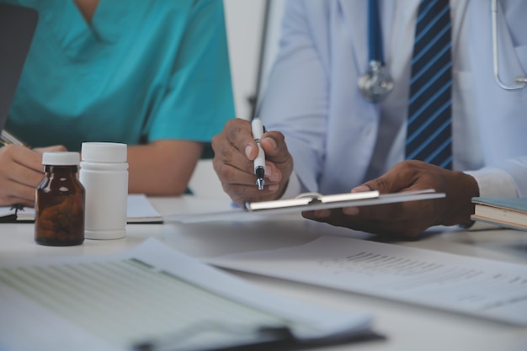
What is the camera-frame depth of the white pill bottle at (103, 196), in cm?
63.8
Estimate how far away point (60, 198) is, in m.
0.597
